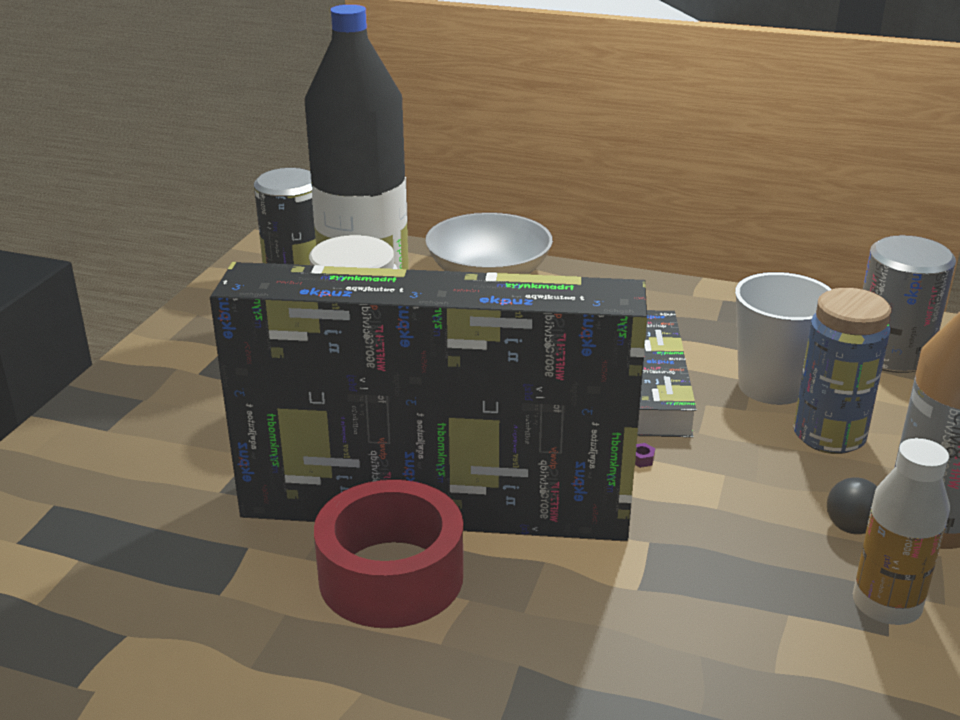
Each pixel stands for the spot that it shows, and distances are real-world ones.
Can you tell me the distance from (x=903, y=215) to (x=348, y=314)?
2.918 ft

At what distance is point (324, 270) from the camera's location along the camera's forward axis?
32.34 inches

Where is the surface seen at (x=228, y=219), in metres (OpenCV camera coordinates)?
(-0.750, -0.419, 3.419)

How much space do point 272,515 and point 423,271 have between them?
228 millimetres

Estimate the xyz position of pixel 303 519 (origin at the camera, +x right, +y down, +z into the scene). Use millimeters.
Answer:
(-136, 123, 882)

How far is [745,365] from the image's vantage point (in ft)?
3.35

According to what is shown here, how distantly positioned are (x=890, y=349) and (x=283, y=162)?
301.5 cm

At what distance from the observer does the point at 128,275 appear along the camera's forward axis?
310.3cm

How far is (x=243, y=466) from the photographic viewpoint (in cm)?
86.1

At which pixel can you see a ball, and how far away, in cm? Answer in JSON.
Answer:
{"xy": [851, 504], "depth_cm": 84.7}

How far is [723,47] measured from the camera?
1.38m

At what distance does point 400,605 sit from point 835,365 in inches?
15.66

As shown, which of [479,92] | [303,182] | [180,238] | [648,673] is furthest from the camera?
[180,238]

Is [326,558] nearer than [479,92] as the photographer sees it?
Yes

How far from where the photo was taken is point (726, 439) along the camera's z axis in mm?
978

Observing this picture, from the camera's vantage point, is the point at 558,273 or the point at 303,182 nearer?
the point at 303,182

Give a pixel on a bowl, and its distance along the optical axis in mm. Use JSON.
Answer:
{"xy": [489, 244], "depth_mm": 1281}

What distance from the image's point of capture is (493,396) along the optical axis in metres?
0.81

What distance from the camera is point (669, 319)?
1101 mm
